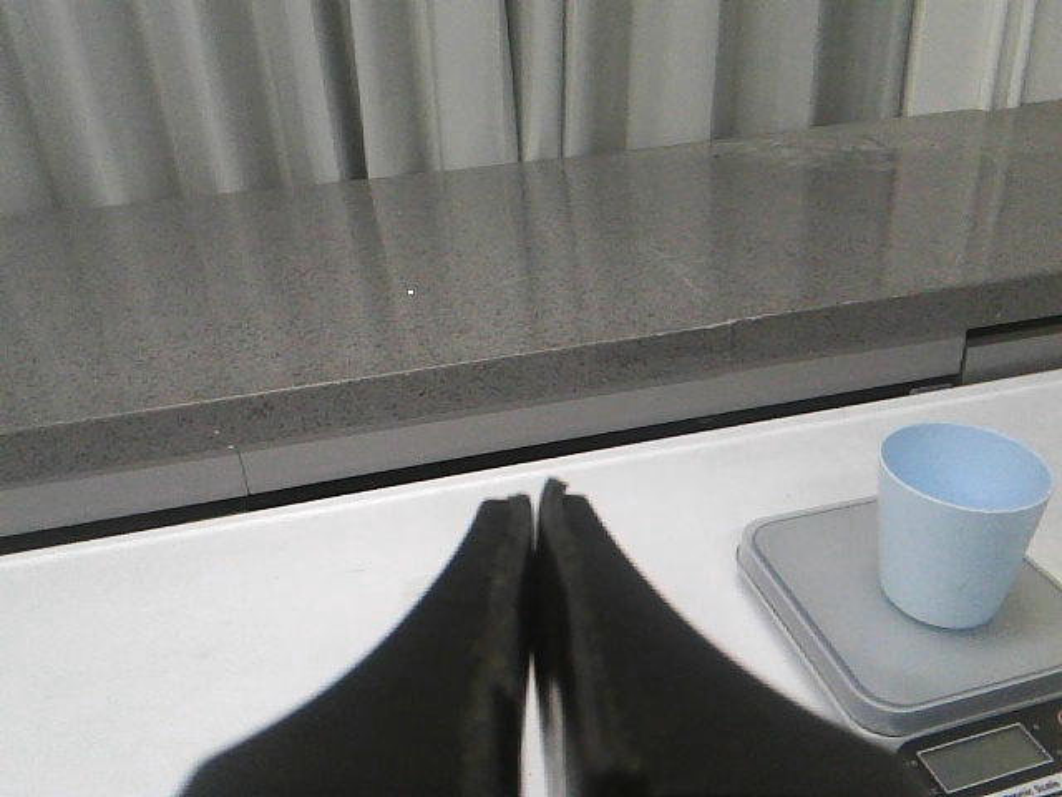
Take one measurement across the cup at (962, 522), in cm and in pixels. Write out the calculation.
Actual size ≈ 10.2 cm
Edges: (955, 630), (969, 425)
Size in the image = √((969 - 955)² + (630 - 425)²) = 205 px
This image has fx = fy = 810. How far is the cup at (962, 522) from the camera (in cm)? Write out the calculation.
Depth = focal length × actual size / size in the image = 810 × 10.2 / 205 = 40.3 cm
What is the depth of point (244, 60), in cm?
104.7
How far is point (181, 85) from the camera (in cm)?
102.6
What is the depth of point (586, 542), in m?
0.102
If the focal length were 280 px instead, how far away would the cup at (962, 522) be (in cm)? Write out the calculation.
Depth = focal length × actual size / size in the image = 280 × 10.2 / 205 = 13.9 cm
